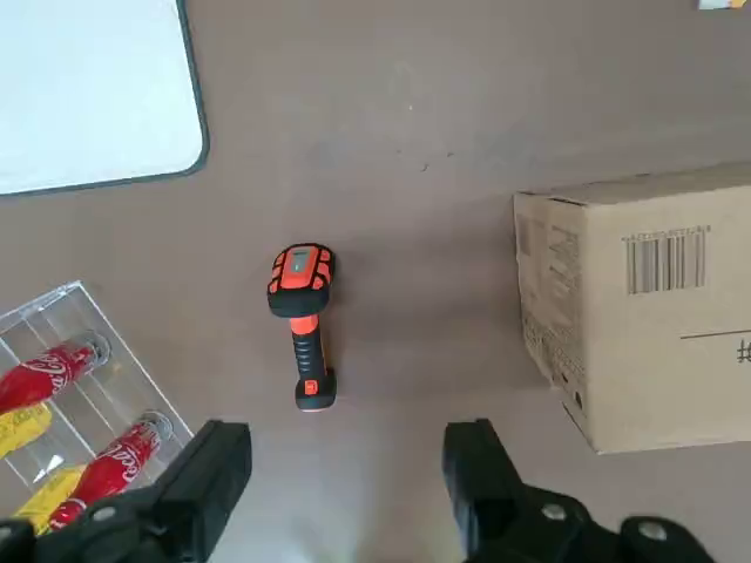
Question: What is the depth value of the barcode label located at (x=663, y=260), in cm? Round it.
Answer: about 32 cm

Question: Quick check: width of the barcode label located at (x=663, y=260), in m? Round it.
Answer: about 0.05 m

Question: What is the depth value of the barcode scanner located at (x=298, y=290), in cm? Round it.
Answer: about 49 cm

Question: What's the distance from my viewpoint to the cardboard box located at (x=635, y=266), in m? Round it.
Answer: about 0.33 m

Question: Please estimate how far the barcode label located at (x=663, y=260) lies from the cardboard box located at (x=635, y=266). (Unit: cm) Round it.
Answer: about 2 cm

